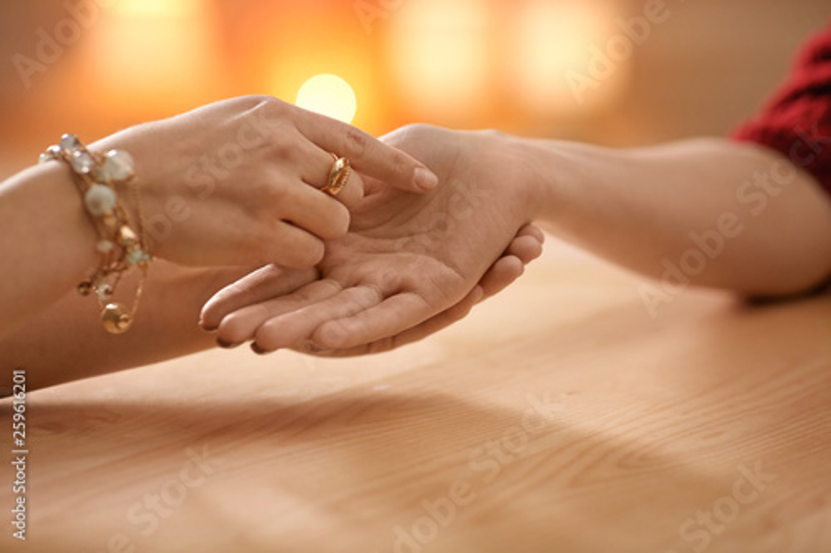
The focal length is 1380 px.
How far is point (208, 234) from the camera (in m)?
0.576
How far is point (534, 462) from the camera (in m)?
0.563
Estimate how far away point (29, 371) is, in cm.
64.1
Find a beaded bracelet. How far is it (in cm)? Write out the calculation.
Position in the image: (107, 225)
Opposite edges: (75, 137), (128, 327)
Size in the image = √((128 − 75)² + (327 − 137)²) = 197 px
Actual size ≈ 8.0 cm
Distance = focal length × actual size ÷ size in the image = 1380 × 8.0 ÷ 197 = 56.0 cm
